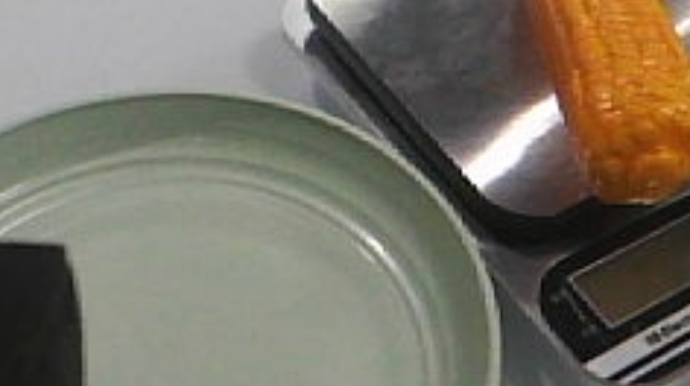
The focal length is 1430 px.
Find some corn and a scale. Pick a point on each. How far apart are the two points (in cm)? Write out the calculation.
Corn: at (627, 77), depth ≈ 41.6 cm
Scale: at (419, 39), depth ≈ 48.2 cm
Difference across the image ≈ 6.1 cm
Depth difference = 48.2 - 41.6 = 6.6 cm
Total distance = √(difference across the image² + depth difference²) = √(6.1² + 6.6²) = 9.0 cm
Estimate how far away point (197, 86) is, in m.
0.476
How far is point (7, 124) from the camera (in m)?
0.460
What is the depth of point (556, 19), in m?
0.444
